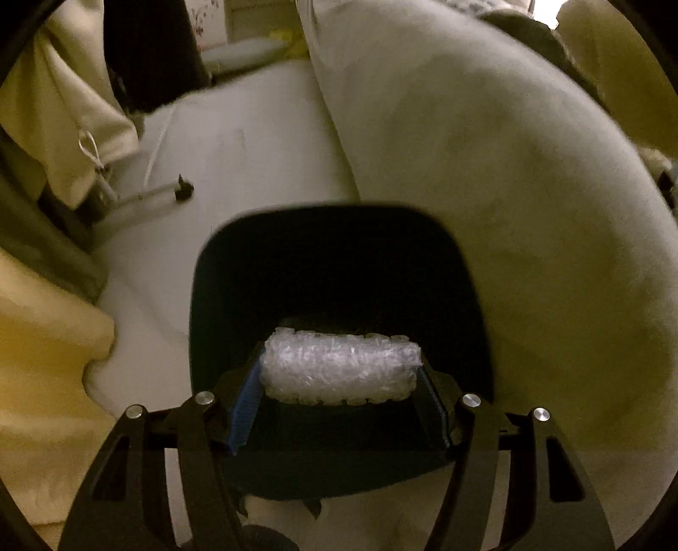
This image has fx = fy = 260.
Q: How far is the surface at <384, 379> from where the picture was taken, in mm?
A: 96 millimetres or so.
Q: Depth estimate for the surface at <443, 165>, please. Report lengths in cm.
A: Roughly 21.1 centimetres.
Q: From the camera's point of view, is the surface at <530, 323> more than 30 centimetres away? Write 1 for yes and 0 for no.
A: 0
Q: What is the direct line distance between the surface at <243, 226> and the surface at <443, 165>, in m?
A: It's about 0.186 metres.
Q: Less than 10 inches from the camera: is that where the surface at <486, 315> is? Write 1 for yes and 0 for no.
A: 1
